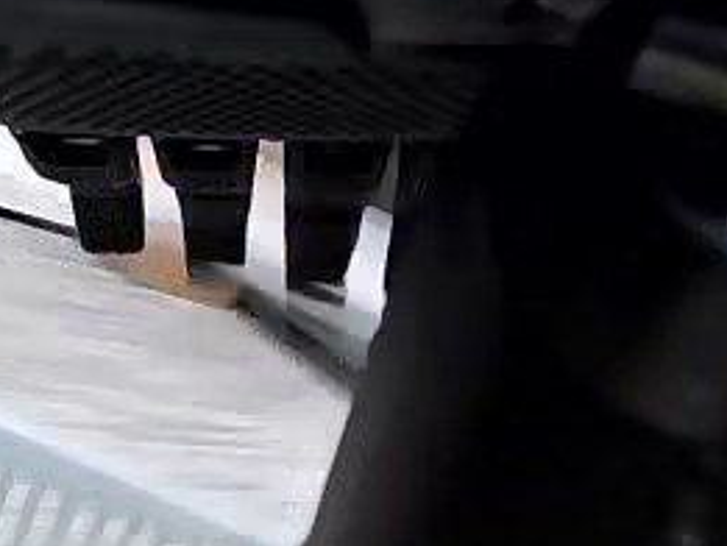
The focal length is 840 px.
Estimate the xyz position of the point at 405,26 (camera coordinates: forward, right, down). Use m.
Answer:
(0.060, 0.003, -0.017)

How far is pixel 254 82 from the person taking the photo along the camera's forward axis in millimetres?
75

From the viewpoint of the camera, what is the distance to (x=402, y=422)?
6.3cm

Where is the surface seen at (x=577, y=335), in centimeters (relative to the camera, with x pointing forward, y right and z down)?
(5.3, 1.3, 0.4)

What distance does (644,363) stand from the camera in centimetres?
5.1

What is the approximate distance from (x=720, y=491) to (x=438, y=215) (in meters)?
0.025

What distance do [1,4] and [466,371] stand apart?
0.132 feet

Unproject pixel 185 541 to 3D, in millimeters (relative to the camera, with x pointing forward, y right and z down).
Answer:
(387, -85, 129)

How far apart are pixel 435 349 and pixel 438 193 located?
1.1cm

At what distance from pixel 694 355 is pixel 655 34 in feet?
0.065

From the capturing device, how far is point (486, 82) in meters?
0.062

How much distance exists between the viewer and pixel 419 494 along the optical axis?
0.202ft

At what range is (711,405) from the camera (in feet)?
0.167

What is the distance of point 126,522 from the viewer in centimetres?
38.3

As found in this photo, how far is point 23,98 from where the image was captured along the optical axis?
8.4 cm

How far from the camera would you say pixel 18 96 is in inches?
3.25
